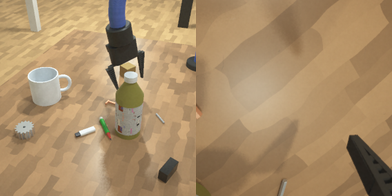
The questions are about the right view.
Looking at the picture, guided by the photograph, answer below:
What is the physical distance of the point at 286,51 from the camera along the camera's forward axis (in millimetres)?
145

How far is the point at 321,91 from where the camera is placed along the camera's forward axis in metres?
0.17

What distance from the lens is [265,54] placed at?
0.14 metres

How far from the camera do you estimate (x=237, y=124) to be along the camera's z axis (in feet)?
0.52

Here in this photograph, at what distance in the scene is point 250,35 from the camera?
0.435 feet

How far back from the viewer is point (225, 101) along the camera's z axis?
147 mm

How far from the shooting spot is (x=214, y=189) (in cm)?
18.0

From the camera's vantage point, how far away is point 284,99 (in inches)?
6.35
